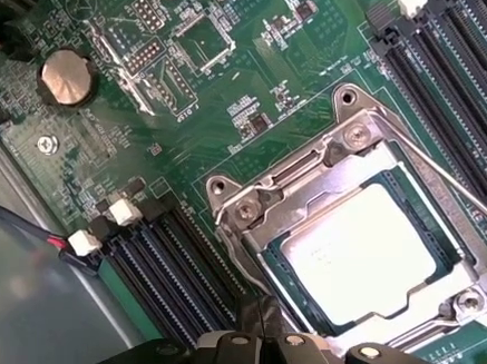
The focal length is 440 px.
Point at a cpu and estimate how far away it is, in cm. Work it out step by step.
Position in the image: (367, 250)
Opposite edges: (310, 294), (414, 227)
Apparent size = sqrt((414 - 310)**2 + (294 - 227)**2) = 124 px
Actual size ~ 4.3 cm
Distance = focal length * actual size / apparent size = 440 * 4.3 / 124 = 15.3 cm
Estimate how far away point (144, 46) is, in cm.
16.0
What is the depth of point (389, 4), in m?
0.144
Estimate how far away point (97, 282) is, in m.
0.176
